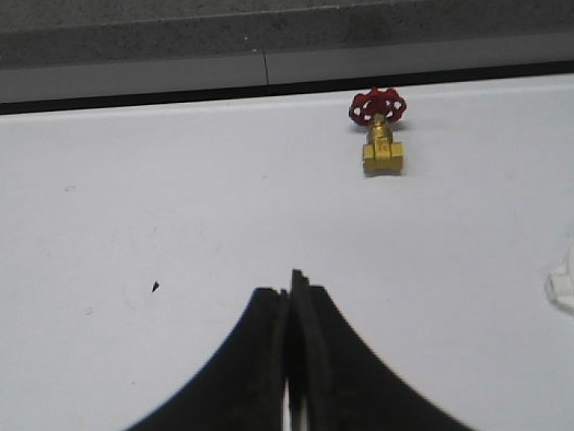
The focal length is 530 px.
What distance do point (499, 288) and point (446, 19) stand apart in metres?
0.254

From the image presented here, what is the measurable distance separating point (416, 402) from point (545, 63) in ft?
1.806

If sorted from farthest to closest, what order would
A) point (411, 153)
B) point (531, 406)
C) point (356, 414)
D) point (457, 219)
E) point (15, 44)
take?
point (15, 44)
point (411, 153)
point (457, 219)
point (531, 406)
point (356, 414)

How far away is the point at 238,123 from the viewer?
0.538m

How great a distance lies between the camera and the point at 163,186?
19.30 inches

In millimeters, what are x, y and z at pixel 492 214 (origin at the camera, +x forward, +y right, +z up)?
(434, 166, 1)

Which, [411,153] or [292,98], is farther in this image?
[292,98]

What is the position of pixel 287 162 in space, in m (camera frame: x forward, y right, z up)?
(0.496, 0.000, 0.049)

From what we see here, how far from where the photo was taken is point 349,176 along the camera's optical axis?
476 millimetres

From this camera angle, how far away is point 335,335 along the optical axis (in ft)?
0.321

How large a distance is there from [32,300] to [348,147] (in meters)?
0.297

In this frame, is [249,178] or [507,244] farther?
[249,178]

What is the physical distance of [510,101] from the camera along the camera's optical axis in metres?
0.517

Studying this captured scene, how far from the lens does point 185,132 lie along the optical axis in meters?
0.536

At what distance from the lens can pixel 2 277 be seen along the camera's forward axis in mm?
442

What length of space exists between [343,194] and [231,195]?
100 millimetres

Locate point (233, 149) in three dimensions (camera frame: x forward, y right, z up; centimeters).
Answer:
(51.3, -5.2, 6.4)

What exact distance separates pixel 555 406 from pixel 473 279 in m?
0.098

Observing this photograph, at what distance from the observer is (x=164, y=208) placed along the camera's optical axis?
0.474 meters

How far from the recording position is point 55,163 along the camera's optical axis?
1.722 ft

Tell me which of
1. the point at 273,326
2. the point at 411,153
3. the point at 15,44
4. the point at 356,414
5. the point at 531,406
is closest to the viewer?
the point at 356,414

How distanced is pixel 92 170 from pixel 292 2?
0.807ft

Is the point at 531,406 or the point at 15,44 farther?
the point at 15,44
